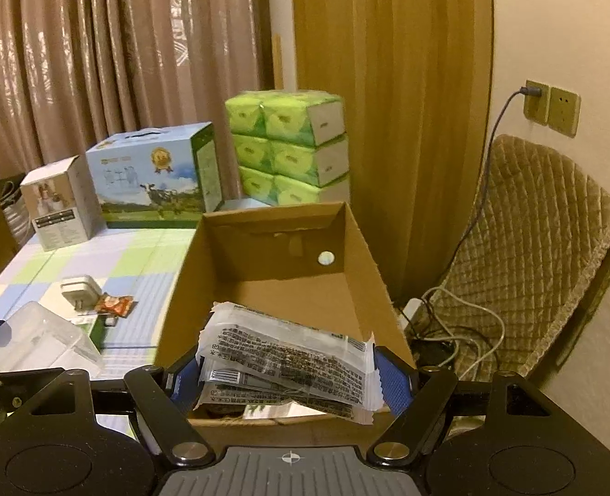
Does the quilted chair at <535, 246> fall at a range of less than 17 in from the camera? nope
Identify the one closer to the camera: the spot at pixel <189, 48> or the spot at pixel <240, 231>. the spot at pixel <240, 231>
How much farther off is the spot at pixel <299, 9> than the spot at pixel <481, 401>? around 20.5 in
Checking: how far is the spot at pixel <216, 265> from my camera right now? around 20.6 in
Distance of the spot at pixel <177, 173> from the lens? around 25.2 in
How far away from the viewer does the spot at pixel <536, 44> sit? around 20.7 in
